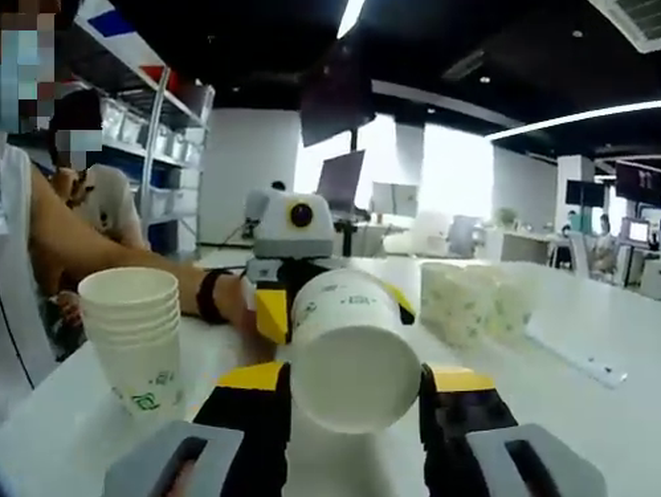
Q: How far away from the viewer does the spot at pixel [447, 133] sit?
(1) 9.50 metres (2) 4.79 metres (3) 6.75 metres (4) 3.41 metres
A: (2) 4.79 metres
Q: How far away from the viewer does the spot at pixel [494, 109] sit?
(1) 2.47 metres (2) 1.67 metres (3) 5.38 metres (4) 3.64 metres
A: (4) 3.64 metres
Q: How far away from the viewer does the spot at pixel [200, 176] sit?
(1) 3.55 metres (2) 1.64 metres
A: (1) 3.55 metres
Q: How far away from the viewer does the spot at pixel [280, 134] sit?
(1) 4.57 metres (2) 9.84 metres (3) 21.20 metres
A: (1) 4.57 metres
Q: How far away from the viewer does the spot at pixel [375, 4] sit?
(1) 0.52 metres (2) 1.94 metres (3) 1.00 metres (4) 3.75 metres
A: (2) 1.94 metres
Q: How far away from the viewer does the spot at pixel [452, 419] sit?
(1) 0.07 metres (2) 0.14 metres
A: (1) 0.07 metres
